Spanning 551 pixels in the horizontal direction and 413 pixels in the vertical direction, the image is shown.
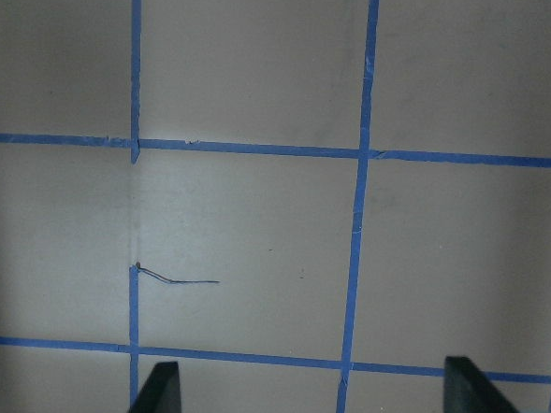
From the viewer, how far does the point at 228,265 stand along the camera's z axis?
1.586 ft

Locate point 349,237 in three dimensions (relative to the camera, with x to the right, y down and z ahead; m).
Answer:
(0.080, 0.034, 0.470)

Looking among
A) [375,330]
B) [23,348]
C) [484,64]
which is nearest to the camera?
[484,64]

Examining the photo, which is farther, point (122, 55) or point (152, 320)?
point (152, 320)

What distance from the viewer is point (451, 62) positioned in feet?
1.43

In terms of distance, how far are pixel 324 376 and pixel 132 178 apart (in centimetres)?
31.1

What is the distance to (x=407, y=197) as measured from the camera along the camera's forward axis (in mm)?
459

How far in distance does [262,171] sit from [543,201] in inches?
11.73

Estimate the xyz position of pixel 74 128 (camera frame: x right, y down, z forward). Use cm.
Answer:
(-21.8, -8.5, 47.1)

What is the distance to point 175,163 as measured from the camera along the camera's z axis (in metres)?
0.47

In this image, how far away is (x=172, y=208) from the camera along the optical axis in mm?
478

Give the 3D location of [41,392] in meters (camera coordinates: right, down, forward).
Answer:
(-0.283, 0.226, 0.523)

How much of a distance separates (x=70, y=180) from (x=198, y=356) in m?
0.25

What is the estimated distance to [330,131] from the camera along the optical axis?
0.45 m

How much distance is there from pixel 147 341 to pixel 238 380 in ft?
0.38

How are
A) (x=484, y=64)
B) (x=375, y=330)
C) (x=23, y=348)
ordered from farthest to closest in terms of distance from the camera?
(x=23, y=348) → (x=375, y=330) → (x=484, y=64)

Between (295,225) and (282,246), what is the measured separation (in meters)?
0.03

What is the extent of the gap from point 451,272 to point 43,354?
0.48 meters

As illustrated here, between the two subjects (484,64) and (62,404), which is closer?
(484,64)

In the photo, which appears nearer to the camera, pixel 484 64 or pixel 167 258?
pixel 484 64

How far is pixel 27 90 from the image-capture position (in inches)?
18.45

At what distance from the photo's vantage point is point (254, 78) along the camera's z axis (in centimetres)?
45.1

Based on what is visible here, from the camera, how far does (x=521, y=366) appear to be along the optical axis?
47.9cm
